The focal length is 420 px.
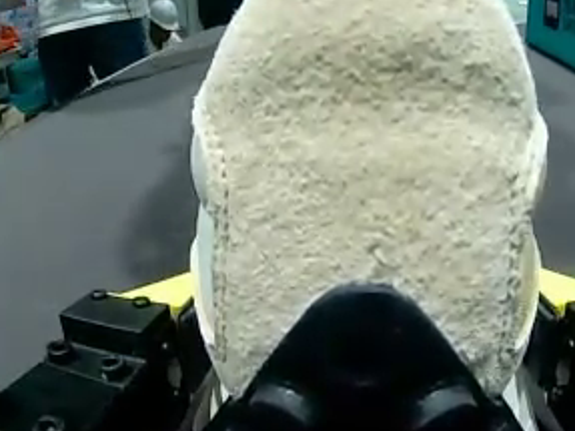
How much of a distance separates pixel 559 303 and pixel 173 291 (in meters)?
0.09

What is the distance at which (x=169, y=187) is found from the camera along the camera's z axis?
253mm

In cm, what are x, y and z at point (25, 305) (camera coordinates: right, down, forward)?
(-12.0, 4.7, 16.5)

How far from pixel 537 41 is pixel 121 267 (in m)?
0.62

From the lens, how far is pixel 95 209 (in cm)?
23.4

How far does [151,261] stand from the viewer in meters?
0.19

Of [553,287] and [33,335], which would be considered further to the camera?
[33,335]

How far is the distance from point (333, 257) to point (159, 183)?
22.0 cm

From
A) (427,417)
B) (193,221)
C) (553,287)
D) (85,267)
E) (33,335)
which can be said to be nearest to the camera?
(427,417)

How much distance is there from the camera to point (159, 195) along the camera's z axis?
0.24 meters

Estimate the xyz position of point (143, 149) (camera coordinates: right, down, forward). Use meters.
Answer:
(-0.110, -0.045, 0.308)

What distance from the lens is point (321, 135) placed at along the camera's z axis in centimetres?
5.5

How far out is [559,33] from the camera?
0.44 m

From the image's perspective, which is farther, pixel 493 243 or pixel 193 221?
pixel 193 221

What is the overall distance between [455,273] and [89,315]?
71 millimetres

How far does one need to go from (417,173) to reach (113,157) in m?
0.29

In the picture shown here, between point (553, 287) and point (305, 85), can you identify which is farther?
point (553, 287)

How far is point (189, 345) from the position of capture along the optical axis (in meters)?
0.10

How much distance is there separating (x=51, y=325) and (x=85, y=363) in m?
0.10

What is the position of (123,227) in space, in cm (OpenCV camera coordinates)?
(-8.8, 1.0, 21.7)

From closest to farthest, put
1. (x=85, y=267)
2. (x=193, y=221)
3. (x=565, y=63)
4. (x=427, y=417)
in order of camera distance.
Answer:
(x=427, y=417) → (x=85, y=267) → (x=193, y=221) → (x=565, y=63)

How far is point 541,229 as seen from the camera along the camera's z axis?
179 millimetres

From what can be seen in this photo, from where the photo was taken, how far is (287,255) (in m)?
0.06
